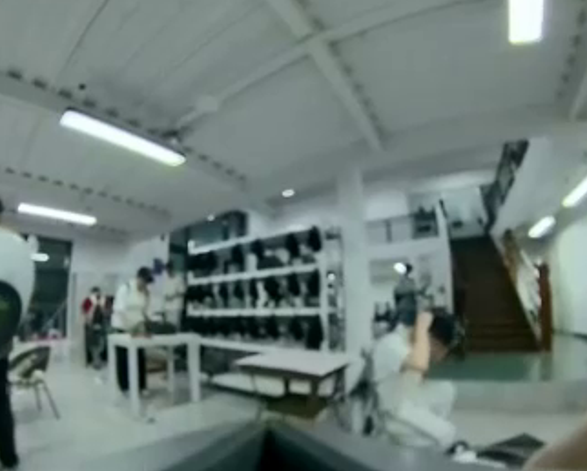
which nearer the point at (504, 329) vs the point at (166, 156) = The point at (166, 156)
range to the point at (367, 302) = 2.78m
relative depth the point at (396, 198) wrt the point at (401, 121) = 5.34m
